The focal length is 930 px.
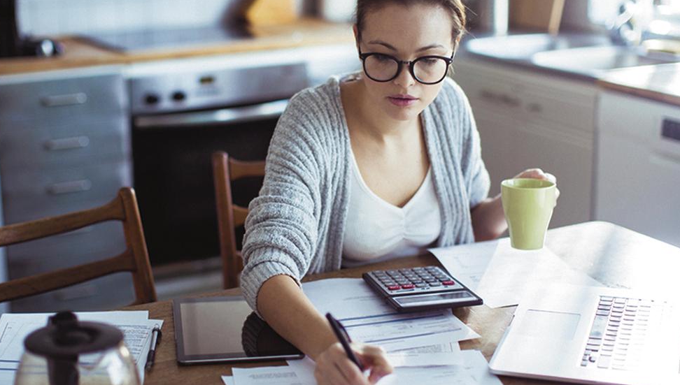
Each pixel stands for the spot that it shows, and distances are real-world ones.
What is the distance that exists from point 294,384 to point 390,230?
61 cm

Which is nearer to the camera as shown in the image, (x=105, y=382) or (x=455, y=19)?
(x=105, y=382)

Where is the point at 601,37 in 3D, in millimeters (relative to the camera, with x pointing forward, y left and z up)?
(3558, -985, 586)

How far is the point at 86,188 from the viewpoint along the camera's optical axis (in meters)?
3.12

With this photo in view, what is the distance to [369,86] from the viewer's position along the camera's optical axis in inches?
64.2

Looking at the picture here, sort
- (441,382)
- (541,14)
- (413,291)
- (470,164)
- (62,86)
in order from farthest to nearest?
(541,14)
(62,86)
(470,164)
(413,291)
(441,382)

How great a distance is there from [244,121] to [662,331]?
2.18m

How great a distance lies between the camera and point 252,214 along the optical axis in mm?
1514

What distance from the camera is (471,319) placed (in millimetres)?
1403

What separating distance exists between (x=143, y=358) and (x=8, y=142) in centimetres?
188

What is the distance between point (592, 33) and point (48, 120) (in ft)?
6.80

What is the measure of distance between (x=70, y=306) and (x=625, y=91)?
1.94m

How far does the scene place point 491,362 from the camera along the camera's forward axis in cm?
125

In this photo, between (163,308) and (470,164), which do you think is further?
(470,164)

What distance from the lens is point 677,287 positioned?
1.52 metres

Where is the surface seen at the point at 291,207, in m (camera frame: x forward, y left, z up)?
(1.51, 0.08, -0.03)

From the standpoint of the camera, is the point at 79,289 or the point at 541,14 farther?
the point at 541,14

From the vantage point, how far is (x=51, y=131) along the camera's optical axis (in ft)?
9.84

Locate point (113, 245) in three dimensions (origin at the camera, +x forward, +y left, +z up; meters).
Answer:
(3.24, 0.79, -0.19)

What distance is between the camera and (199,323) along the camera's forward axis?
140 cm

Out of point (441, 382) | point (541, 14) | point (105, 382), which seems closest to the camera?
point (105, 382)

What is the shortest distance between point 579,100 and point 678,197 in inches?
17.9

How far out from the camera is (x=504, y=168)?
331 centimetres
